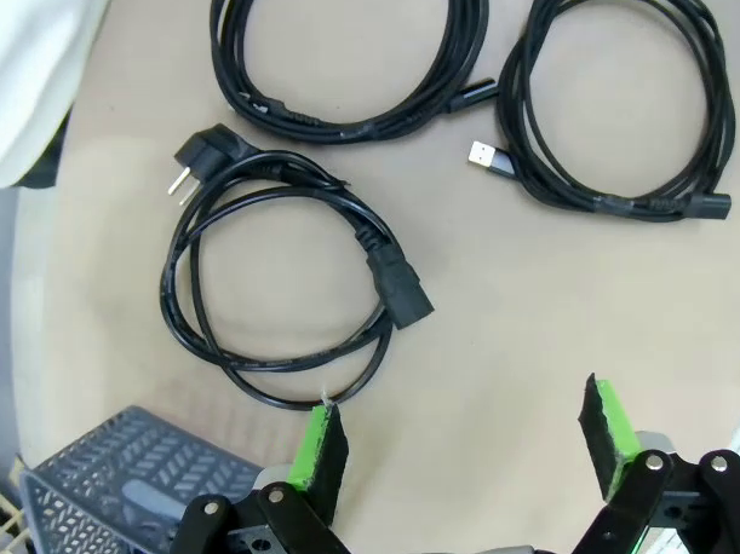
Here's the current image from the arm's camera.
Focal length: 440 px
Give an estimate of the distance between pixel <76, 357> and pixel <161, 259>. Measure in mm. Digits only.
144
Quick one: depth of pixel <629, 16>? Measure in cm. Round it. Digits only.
21
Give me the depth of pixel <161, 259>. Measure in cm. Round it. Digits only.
29
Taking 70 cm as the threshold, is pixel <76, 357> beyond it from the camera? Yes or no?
no
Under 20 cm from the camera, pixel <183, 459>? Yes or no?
no
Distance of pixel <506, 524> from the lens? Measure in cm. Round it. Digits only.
30
